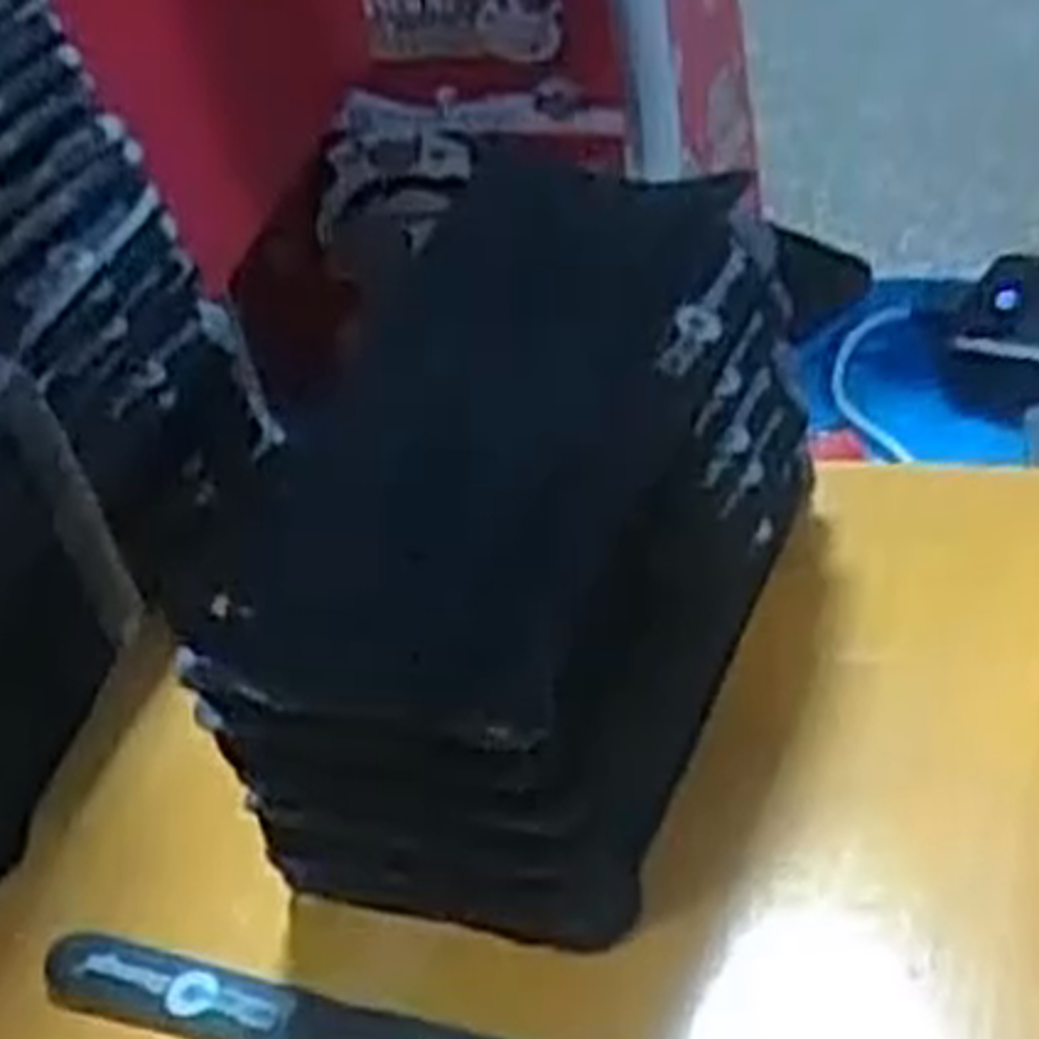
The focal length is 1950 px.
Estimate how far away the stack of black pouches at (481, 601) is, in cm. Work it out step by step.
Edge pixels: (661, 181), (361, 907)
Real size ≈ 20.2 cm
Size in the image = √((661 − 361)² + (907 − 181)²) = 786 px
Depth = focal length × real size / size in the image = 1950 × 20.2 / 786 = 50.1 cm
